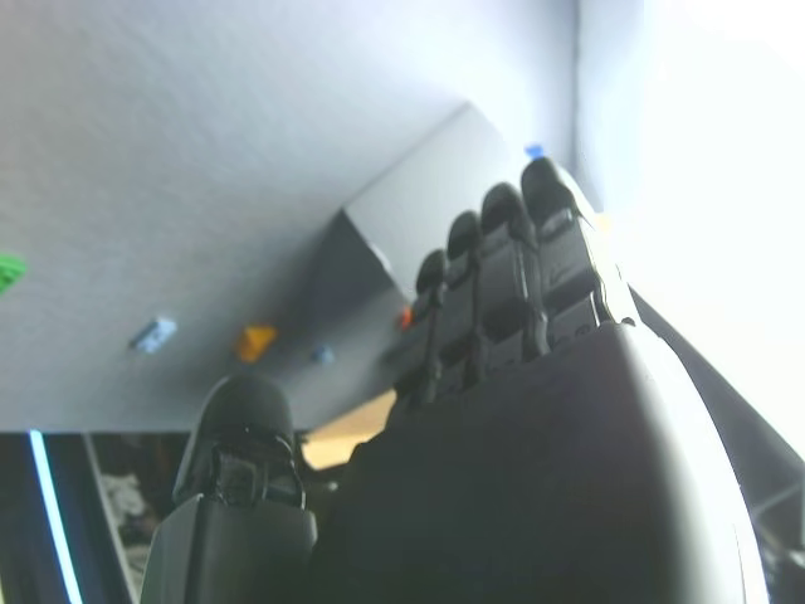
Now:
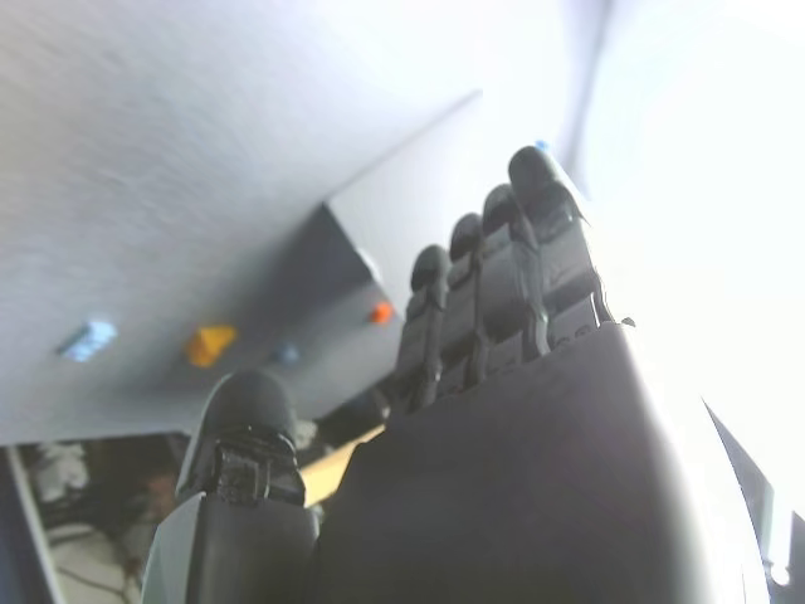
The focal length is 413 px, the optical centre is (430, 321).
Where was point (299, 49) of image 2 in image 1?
[308, 81]
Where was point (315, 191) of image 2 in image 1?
[333, 199]
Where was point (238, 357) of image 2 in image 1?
[280, 357]
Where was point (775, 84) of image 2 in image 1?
[735, 65]
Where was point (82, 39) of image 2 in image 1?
[146, 87]
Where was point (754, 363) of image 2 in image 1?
[777, 343]
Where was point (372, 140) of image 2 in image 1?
[379, 152]
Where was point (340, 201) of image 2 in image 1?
[356, 208]
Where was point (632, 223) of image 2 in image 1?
[640, 213]
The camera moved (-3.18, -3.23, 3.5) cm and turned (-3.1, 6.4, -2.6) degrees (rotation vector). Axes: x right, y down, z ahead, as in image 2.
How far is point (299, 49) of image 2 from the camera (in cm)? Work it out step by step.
Same point in image 1: (308, 81)
Lens distortion: small
Corrected for the turn = (308, 81) rotated by (3.1, -6.4, 2.6) degrees = (263, 33)
Shift in x = 263 − 299 = -36 px
Pixels from centre = 263 − 430 = -167 px
Depth = (focal length × move right − pixels from centre × move ahead) ÷ shift = (413 × (-3.18) − (-167) × 3.5) ÷ (-36) = (-1313.34 − (-584.5)) ÷ (-36) = -728.84 ÷ (-36) = 20.2 cm
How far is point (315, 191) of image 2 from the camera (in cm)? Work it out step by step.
Same point in image 1: (333, 199)
Lens distortion: small
Corrected for the turn = (333, 199) rotated by (3.1, -6.4, 2.6) degrees = (287, 164)
Shift in x = 287 − 315 = -28 px
Pixels from centre = 287 − 430 = -143 px
Depth = (focal length × move right − pixels from centre × move ahead) ÷ shift = (413 × (-3.18) − (-143) × 3.5) ÷ (-28) = (-1313.34 − (-500.5)) ÷ (-28) = -812.84 ÷ (-28) = 29.0 cm
